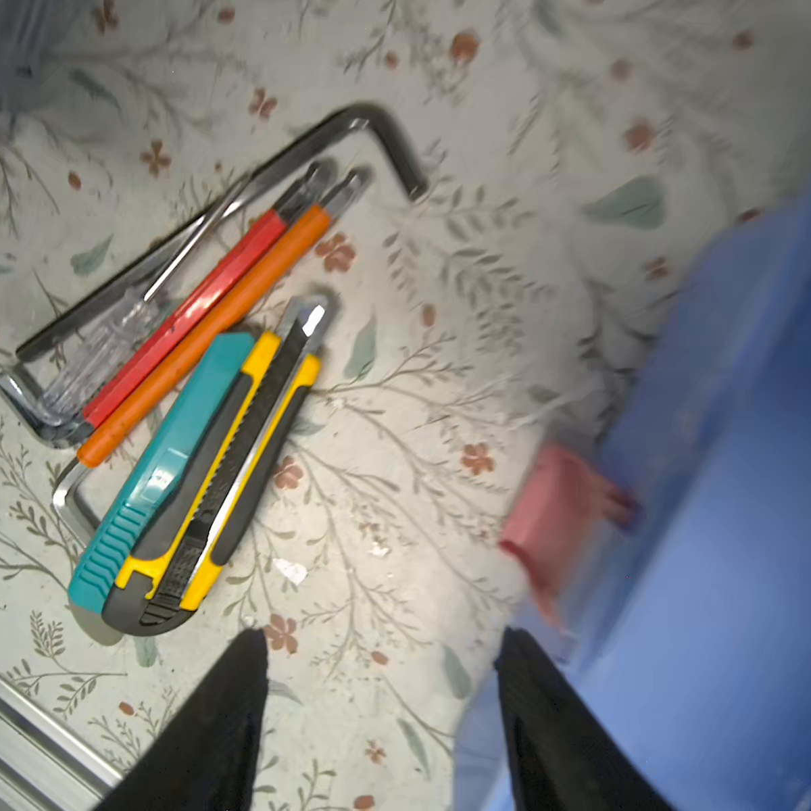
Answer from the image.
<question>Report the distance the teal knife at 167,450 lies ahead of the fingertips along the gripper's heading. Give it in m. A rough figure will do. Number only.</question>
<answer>0.11</answer>
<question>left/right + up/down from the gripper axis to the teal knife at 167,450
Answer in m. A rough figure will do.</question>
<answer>left 0.09; down 0.02</answer>
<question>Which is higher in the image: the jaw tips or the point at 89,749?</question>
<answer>The jaw tips.</answer>
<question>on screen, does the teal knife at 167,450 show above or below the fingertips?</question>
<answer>Above.</answer>
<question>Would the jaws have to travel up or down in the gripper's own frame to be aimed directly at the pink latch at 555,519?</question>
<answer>down</answer>
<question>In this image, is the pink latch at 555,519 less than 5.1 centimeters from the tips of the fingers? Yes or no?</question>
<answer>No.</answer>
